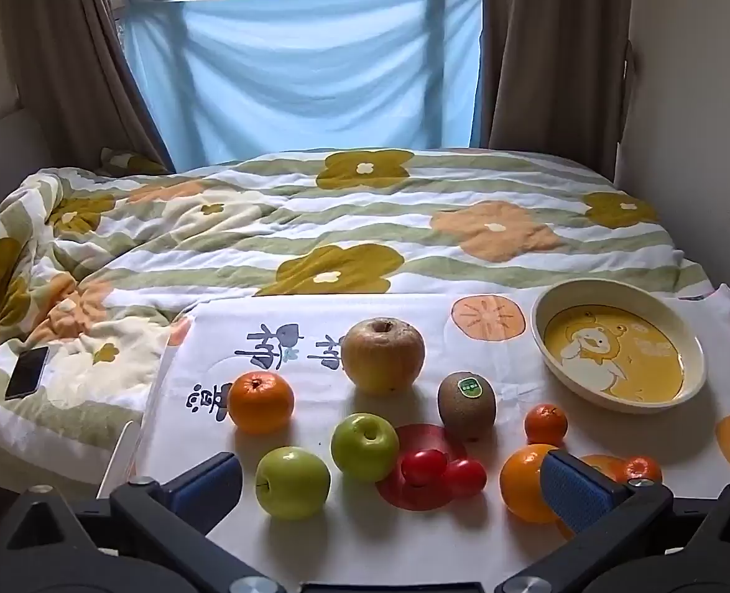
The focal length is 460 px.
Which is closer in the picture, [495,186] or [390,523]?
[390,523]

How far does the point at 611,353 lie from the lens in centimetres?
43.6

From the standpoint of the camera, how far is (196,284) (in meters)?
0.930

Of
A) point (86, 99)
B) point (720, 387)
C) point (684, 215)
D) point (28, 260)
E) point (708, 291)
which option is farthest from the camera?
point (86, 99)

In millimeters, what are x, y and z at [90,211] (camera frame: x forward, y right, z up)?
(1157, -790, 266)

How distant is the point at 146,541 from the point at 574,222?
1.161m

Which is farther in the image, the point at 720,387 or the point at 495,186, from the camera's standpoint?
the point at 495,186

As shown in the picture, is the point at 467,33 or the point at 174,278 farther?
the point at 467,33

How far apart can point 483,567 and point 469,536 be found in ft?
0.090

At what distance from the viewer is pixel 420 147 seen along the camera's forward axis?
172.5 centimetres

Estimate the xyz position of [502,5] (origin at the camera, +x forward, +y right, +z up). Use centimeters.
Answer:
(129.4, 43.8, 99.8)

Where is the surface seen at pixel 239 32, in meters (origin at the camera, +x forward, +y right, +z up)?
(1.442, -0.460, 0.965)

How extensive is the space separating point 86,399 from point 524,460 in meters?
0.679

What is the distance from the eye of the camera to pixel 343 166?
1337 mm

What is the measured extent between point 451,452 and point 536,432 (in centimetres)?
7.4

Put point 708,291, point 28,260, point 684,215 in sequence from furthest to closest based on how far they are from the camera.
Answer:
point 684,215 → point 28,260 → point 708,291

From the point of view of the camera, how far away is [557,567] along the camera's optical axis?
60mm

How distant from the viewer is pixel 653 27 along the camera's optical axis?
3.548 ft

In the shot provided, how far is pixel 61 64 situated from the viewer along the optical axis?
4.281ft

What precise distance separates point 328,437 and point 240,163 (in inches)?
47.47

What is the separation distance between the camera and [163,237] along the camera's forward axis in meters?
1.084

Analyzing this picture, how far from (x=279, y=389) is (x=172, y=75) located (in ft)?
5.256

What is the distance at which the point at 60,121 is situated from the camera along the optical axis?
4.673 feet
